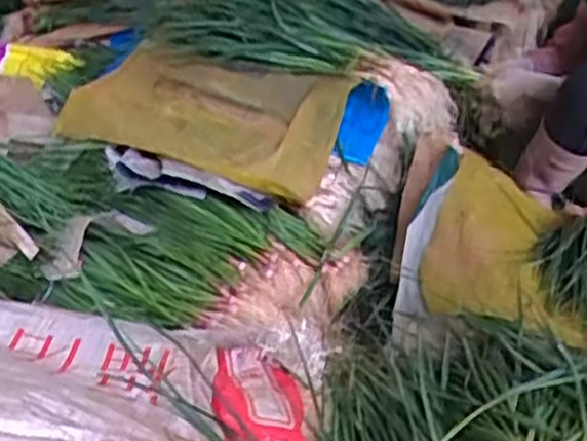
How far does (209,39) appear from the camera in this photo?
1721 mm

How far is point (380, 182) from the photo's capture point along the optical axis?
1654 millimetres

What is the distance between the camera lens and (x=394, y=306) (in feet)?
4.437

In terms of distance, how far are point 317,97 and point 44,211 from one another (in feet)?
2.042

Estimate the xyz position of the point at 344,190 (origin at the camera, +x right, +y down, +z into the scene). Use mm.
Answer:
(102, -60, 1595)

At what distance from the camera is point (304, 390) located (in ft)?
3.354

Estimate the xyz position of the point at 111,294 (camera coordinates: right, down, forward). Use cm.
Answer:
(-29.1, 11.8, 125.9)

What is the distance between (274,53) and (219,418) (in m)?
1.027

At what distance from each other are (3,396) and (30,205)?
67.4 centimetres

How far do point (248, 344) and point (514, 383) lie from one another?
350mm

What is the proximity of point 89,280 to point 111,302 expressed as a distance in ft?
0.264

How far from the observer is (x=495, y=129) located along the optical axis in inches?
97.10

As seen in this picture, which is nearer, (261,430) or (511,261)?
(261,430)

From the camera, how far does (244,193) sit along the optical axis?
4.606 ft

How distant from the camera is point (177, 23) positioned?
1734 millimetres

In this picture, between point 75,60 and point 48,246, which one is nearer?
point 48,246

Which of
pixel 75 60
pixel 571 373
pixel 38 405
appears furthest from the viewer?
pixel 75 60

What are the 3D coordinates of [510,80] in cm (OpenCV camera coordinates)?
(56.5, -36.3, 206.4)

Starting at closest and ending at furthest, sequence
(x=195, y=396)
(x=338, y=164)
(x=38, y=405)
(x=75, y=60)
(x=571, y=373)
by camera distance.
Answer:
(x=38, y=405)
(x=195, y=396)
(x=571, y=373)
(x=338, y=164)
(x=75, y=60)

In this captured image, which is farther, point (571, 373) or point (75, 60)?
point (75, 60)

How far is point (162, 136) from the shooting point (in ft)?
5.020

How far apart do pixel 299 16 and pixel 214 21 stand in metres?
0.186

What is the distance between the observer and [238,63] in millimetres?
1728
